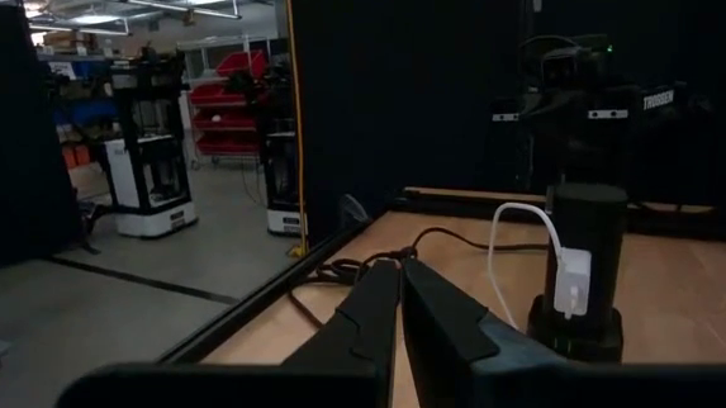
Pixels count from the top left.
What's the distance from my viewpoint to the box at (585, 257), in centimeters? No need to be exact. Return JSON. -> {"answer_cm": 33}
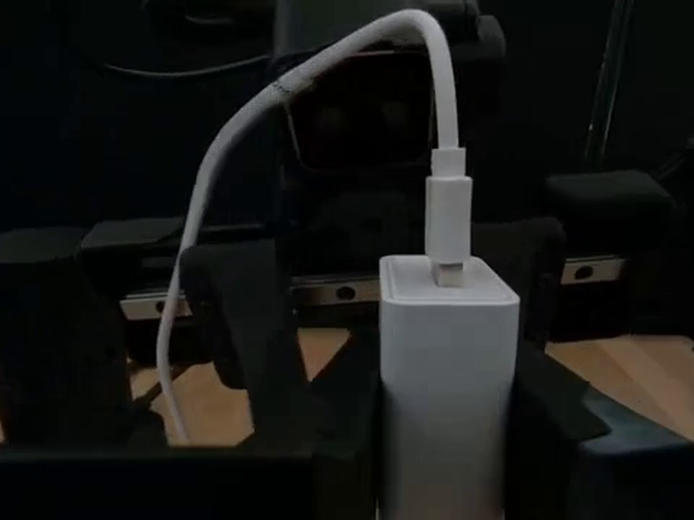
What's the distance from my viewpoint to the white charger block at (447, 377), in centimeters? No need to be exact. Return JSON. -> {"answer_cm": 8}
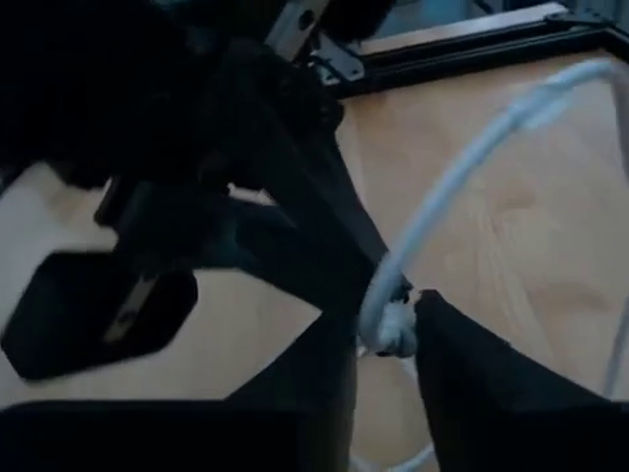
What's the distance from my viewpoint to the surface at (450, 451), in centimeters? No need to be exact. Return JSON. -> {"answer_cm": 8}
